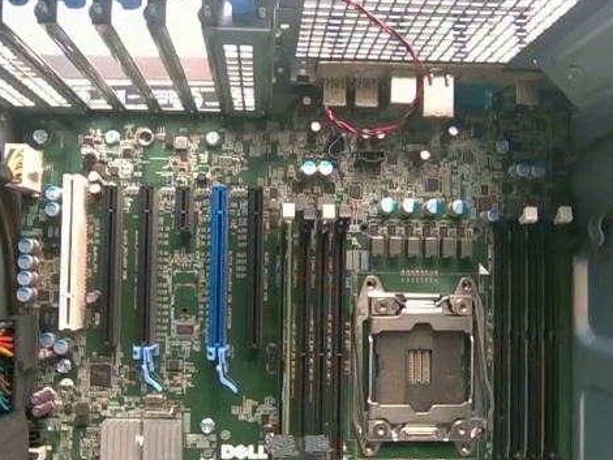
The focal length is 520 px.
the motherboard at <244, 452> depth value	0.286 m
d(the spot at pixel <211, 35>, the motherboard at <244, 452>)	0.220 m
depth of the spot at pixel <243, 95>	0.269 m
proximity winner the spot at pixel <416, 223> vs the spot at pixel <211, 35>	the spot at pixel <211, 35>
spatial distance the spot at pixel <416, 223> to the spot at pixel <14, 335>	0.233 m
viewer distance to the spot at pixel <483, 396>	0.299 m
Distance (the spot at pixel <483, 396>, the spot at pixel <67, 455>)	0.243 m
